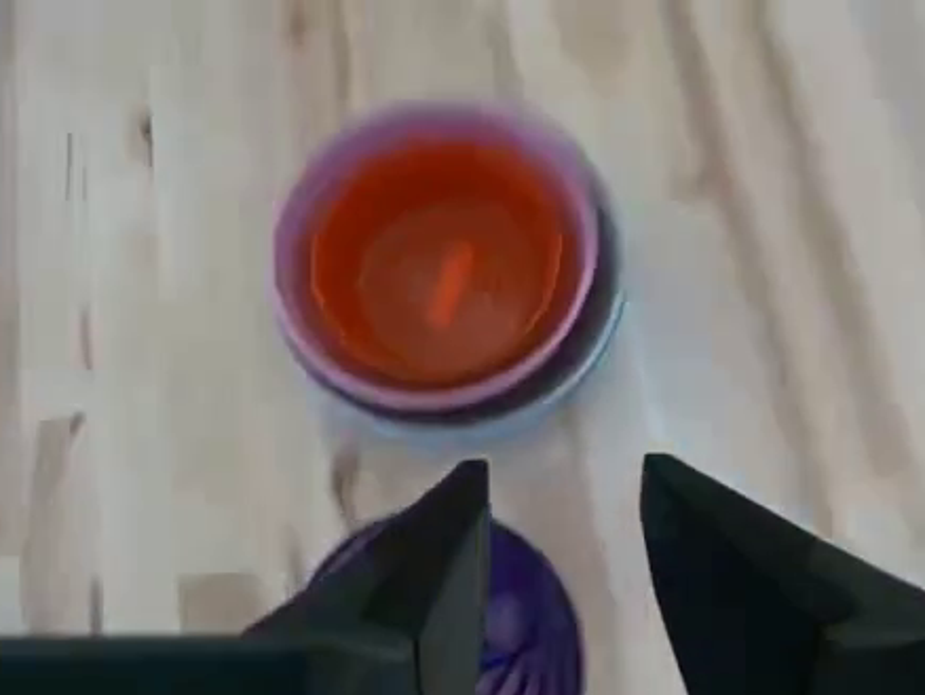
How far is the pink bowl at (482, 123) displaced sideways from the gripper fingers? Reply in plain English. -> To line the gripper up with the pink bowl, it needs to move 0.023 m to the left.
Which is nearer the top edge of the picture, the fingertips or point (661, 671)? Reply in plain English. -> The fingertips are nearer the top of the picture than point (661, 671).
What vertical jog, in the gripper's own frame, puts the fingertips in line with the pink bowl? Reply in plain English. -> In end-effector coordinates, the vertical delta from the gripper's pointing axis to the pink bowl is 0.055 m up.
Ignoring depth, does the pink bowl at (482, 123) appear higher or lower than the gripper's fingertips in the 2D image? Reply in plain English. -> In the 2D image, the pink bowl at (482, 123) appears higher than the gripper's fingertips.
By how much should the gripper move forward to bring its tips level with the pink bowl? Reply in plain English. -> The along-axis distance from the fingertips to the pink bowl works out to 0.253 m.
